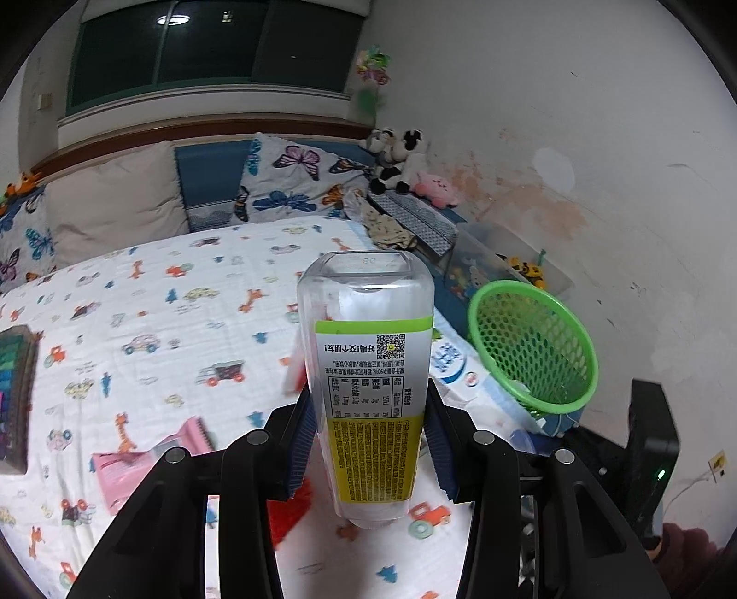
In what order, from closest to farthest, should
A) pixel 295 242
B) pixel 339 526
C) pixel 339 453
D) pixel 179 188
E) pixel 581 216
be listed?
1. pixel 339 453
2. pixel 339 526
3. pixel 295 242
4. pixel 581 216
5. pixel 179 188

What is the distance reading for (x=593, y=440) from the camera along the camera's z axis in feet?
0.592

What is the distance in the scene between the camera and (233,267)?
403 millimetres

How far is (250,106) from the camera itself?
52.30 inches

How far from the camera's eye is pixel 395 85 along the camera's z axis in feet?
4.191

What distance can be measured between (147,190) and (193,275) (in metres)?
0.735

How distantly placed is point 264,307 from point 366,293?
30.8 cm

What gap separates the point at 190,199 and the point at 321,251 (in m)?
0.860

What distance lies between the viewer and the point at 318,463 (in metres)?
0.230

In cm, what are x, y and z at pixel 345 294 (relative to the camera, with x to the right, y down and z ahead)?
(-0.6, -0.6, 8.2)

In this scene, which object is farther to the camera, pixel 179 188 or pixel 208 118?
pixel 208 118

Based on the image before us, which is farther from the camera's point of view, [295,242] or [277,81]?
[277,81]

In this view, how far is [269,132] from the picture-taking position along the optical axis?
1188mm

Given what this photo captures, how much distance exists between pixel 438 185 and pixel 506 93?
56.2 cm

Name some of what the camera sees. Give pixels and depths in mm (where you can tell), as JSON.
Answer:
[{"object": "basket", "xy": [535, 341], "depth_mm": 535}, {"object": "pink packet", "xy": [152, 456]}, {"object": "clear juice bottle", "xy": [369, 396]}]

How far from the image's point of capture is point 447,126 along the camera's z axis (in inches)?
44.34

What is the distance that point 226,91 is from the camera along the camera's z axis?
1171 mm

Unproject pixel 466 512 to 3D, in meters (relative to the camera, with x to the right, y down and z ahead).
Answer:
(0.098, 0.195, 0.216)
